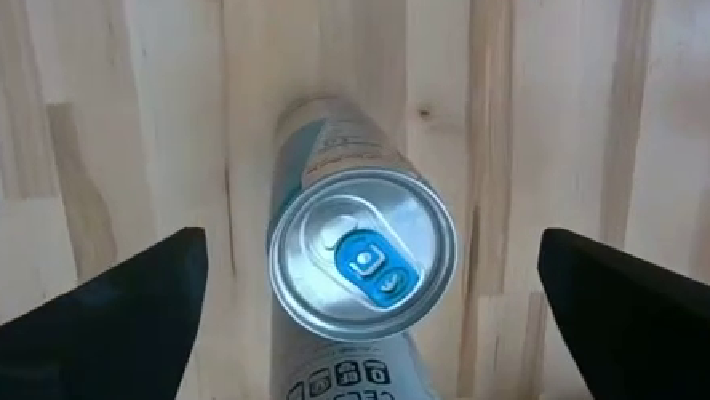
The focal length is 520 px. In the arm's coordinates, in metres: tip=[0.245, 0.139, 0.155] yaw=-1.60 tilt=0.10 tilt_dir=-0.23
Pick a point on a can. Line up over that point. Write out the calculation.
Can: pixel (360, 236)
Where the gripper would land: (375, 206)
Error right in the image ≈ -0.004 m
Error up in the image ≈ -0.007 m
Image right, in the arm's axes = (cos(yaw), sin(yaw)) = (cos(-1.60), sin(-1.60)) = (-0.029, -1.000)
Image up, in the arm's axes = (-sin(yaw), cos(yaw)) = (1.000, -0.029)
Move = error right * image right + error up * image up = -0.004 * (-0.029, -1.000) + (-0.007) * (1.000, -0.029) = (-0.007, 0.004) m
New position = tip + move = (0.245, 0.139) + (-0.007, 0.004) = (0.238, 0.143) m
Distance to move = sqrt((-0.007)^2 + 0.004^2) = 0.008 m
Lined up before moving (within 0.02 m)? 0.008 < 0.02, so yes
